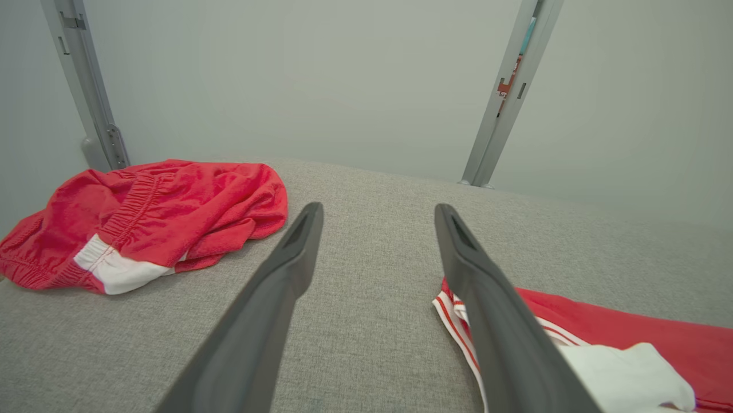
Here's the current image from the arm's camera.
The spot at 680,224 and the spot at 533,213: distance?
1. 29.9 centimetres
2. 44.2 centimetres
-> 1.
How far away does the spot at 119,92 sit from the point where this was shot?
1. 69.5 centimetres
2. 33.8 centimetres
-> 1.
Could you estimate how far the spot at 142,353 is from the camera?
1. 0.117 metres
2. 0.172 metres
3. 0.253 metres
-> 2.
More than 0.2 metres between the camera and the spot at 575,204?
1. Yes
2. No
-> 1.
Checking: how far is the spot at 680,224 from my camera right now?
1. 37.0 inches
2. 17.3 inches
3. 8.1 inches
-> 2.
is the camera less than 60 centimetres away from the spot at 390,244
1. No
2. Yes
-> 2.
